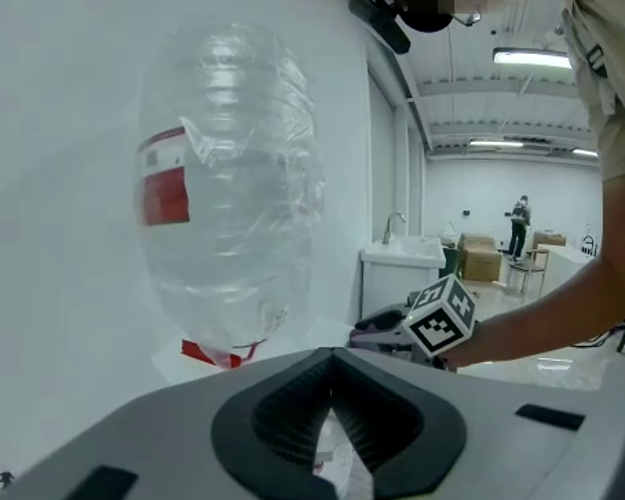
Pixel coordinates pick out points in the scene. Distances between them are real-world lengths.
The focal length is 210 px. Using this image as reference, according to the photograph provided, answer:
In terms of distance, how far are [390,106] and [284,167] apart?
126.75 inches

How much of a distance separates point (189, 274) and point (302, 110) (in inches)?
9.79

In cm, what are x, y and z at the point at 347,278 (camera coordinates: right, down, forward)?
(22.2, 18.5, 129.4)

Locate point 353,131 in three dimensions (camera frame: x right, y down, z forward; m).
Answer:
(0.243, -0.734, 1.153)

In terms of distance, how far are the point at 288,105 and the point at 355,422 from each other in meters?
0.305

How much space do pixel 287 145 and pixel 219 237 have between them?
0.431ft

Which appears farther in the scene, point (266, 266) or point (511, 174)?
point (511, 174)

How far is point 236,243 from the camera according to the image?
21.3 centimetres

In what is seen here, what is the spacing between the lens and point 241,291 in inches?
8.93

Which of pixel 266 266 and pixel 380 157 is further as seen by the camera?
pixel 380 157

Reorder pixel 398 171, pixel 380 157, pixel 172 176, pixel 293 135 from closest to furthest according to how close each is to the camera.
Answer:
pixel 172 176
pixel 293 135
pixel 380 157
pixel 398 171

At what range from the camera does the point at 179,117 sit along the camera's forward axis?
0.178 meters

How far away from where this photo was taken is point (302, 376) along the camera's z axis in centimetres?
8.2

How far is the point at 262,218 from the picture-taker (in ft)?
0.724

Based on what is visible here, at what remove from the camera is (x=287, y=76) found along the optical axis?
0.221 metres

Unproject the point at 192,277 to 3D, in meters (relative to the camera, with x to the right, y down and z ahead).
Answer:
(-0.133, 0.031, 0.213)

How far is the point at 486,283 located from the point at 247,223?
330.4 cm

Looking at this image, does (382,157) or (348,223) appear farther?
(382,157)

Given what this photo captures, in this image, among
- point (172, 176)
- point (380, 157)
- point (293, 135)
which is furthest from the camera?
point (380, 157)

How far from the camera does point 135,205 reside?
8.84 inches

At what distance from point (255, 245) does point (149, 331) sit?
13.37 inches

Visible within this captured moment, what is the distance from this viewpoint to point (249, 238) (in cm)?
21.8

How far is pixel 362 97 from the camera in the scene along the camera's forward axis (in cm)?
122.4
